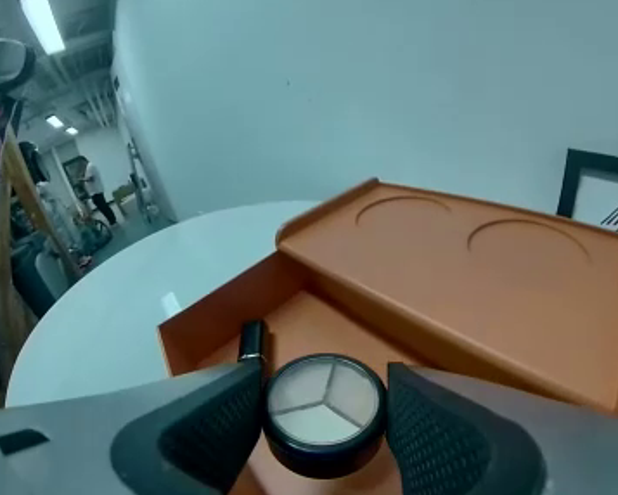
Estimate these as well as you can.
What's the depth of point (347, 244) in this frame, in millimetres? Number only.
199
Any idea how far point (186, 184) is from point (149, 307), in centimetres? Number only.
141.3
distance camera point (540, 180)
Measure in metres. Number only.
0.215
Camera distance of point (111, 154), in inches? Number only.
139.5
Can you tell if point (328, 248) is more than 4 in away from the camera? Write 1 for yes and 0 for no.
1
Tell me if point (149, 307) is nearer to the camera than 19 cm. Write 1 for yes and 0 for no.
0
